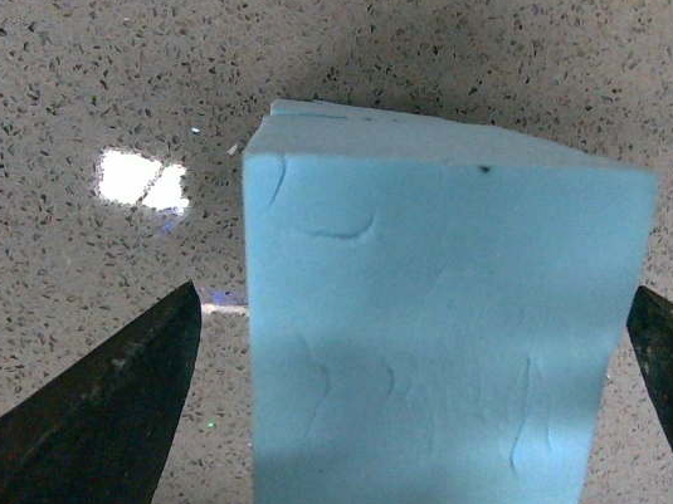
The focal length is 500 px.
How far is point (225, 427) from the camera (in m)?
0.20
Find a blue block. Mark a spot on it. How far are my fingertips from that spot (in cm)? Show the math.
Where the fingertips would meet: pixel (416, 304), depth ≈ 10.2 cm
Blue block: pixel (445, 268), depth ≈ 7.4 cm
Ahead = object depth - fingertip depth = 7.4 - 10.2 = -2.8 cm
Right of the fingertips ≈ 0.2 cm
Down from the fingertips ≈ -1.0 cm
Distance = sqrt(ahead^2 + right^2 + down^2) = sqrt((-2.8)^2 + 0.2^2 + (-1.0)^2) = 3.0 cm
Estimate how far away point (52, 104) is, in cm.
15.9
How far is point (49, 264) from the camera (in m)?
0.17
